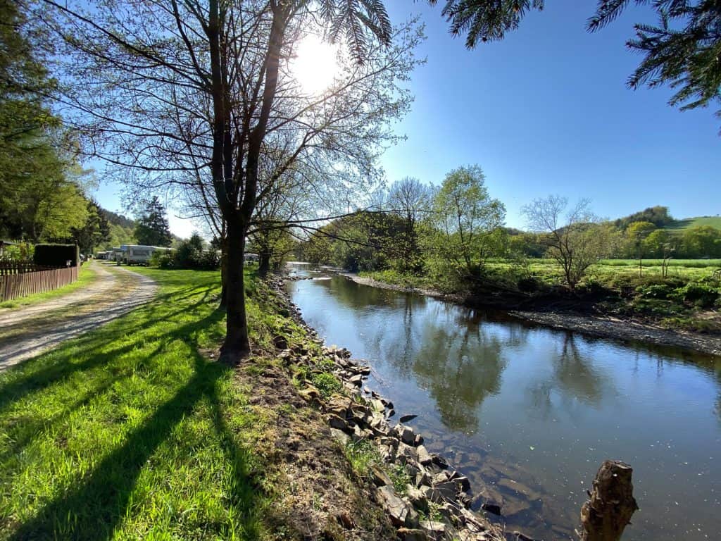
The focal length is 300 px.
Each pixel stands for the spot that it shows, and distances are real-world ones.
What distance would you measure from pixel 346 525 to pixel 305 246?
248 inches

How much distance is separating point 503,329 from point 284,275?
27815 mm

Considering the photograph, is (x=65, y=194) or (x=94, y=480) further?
(x=65, y=194)

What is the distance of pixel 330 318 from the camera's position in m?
17.4

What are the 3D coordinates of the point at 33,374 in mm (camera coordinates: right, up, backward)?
(-4374, -1389, -4043)

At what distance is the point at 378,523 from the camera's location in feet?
9.35

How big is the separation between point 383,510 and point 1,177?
14456 mm

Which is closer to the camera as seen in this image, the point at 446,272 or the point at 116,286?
the point at 116,286

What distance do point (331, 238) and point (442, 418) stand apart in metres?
5.01

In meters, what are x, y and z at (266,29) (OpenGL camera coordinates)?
(-1.77, 4.52, -5.68)

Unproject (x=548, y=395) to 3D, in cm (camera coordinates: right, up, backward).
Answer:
(531, -354, -855)

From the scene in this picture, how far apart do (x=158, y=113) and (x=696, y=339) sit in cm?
2195

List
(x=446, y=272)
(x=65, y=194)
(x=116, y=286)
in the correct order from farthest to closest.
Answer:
(x=65, y=194) > (x=446, y=272) > (x=116, y=286)

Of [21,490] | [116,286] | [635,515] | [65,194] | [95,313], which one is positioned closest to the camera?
[21,490]

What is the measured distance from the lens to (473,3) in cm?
260

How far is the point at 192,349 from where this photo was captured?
19.1 ft

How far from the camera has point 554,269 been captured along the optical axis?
22188 millimetres

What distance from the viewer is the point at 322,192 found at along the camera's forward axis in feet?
24.3

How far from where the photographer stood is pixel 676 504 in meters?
4.83

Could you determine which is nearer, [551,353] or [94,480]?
[94,480]

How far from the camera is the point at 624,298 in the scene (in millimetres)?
19266

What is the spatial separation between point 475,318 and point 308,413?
55.3 feet

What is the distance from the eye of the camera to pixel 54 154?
9.35m
